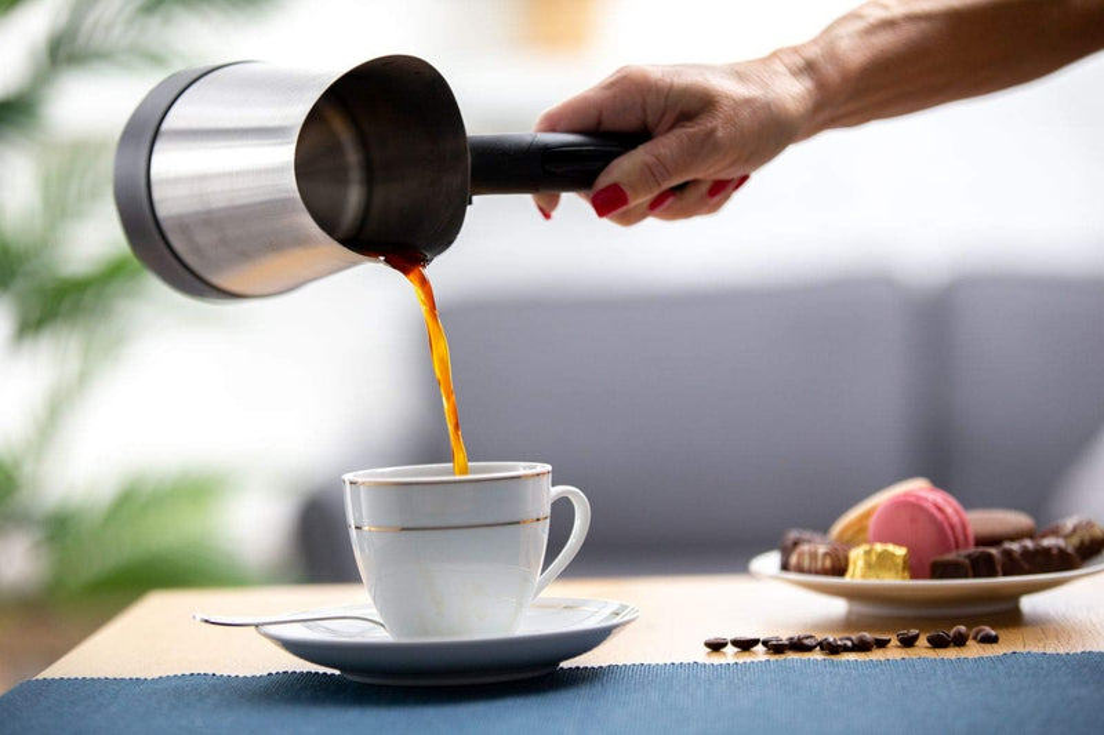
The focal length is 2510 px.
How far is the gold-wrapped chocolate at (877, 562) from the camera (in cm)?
111.5
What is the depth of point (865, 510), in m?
1.219
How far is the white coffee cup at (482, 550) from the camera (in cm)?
99.4
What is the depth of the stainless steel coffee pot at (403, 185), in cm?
106.0
